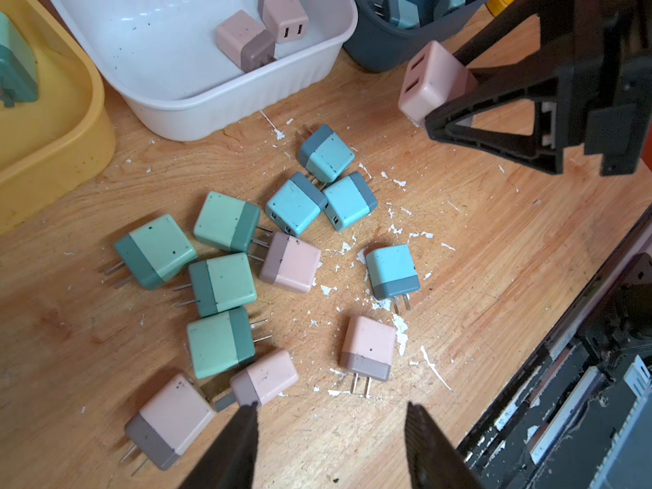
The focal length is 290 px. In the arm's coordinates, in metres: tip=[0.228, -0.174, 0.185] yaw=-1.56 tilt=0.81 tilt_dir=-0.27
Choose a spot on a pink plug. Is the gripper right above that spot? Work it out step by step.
Pink plug: at (265, 378)
Spot straight below the gripper: (277, 380)
Offset right in the picture ≈ -0.009 m
Offset up in the picture ≈ 0.002 m
Picture right, in the arm's axes = (cos(yaw), sin(yaw)) = (cos(-1.56), sin(-1.56)) = (0.011, -1.000)
Picture up, in the arm's axes = (-sin(yaw), cos(yaw)) = (1.000, 0.011)
Move = offset right · picture right + offset up · picture up = -0.009 · (0.011, -1.000) + 0.002 · (1.000, 0.011) = (0.002, 0.009) m
New position = tip + move = (0.228, -0.174) + (0.002, 0.009) = (0.230, -0.165) m
Distance to move = √(0.002² + 0.009²) = 0.009 m
Lined up (within 0.02 m)? 0.009 < 0.02, so yes
